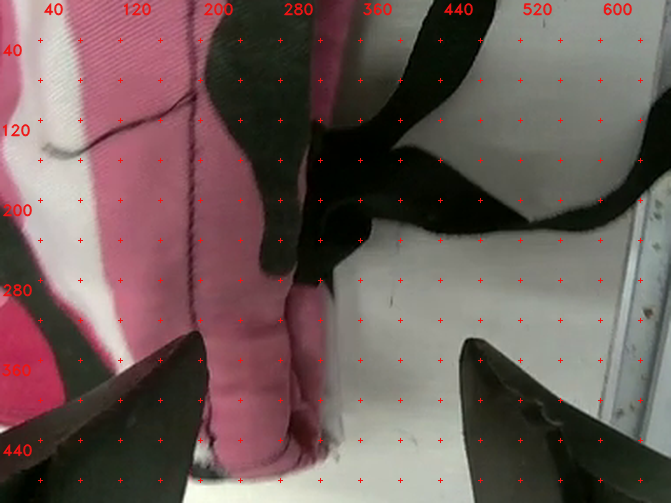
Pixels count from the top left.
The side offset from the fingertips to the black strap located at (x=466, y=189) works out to 3 cm right.
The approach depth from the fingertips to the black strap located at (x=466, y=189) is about 3 cm.
